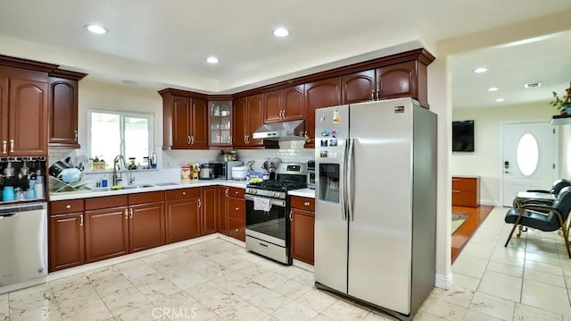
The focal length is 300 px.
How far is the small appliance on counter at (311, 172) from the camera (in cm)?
395.5
